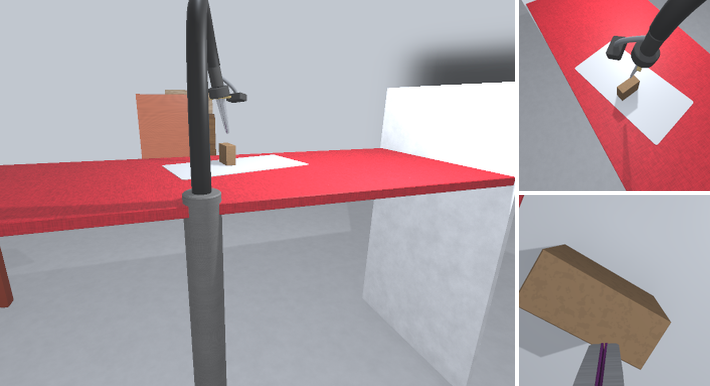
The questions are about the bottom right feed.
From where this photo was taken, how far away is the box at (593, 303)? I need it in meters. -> 0.152
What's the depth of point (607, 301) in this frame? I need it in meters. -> 0.152
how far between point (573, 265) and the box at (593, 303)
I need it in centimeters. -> 2.4
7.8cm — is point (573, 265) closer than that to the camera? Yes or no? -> No.
